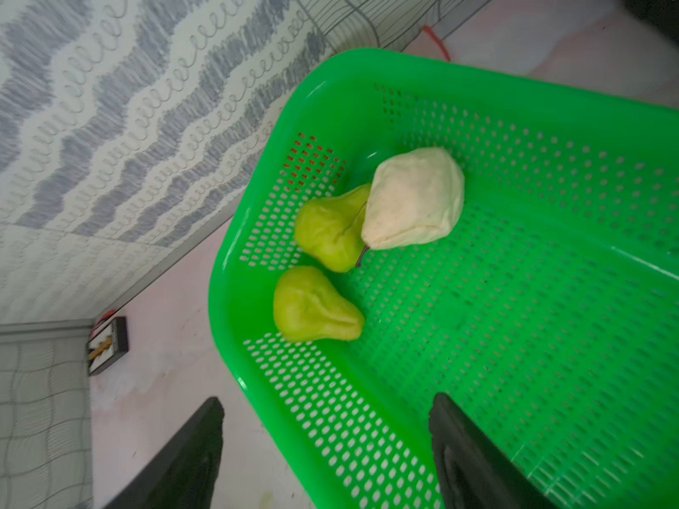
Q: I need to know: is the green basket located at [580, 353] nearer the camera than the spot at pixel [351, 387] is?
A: Yep.
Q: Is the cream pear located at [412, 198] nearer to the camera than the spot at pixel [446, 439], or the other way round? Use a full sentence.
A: The nearer to the camera, of the spot at pixel [446, 439] and the cream pear located at [412, 198], is the spot at pixel [446, 439].
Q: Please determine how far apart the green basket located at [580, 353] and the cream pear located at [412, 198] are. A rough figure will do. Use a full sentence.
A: In the real scene, the green basket located at [580, 353] and the cream pear located at [412, 198] are separated by 15 cm, point to point.
